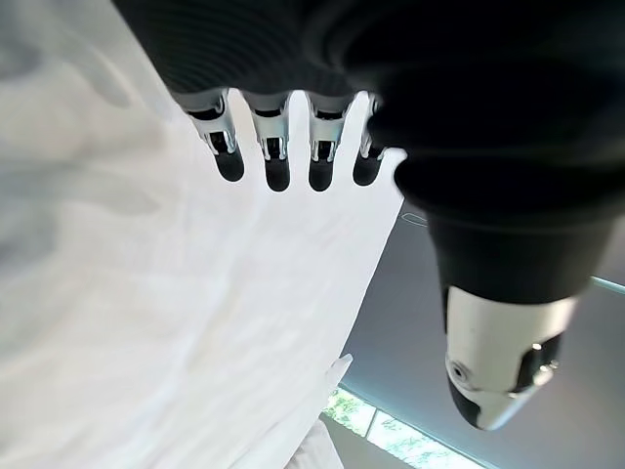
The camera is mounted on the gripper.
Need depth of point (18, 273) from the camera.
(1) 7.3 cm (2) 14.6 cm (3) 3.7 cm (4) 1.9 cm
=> 2
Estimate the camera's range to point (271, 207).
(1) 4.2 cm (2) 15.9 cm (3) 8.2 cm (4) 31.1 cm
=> 4
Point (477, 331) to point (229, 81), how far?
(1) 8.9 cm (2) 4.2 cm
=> 1
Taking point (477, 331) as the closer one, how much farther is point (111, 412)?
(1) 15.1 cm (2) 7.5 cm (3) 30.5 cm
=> 1
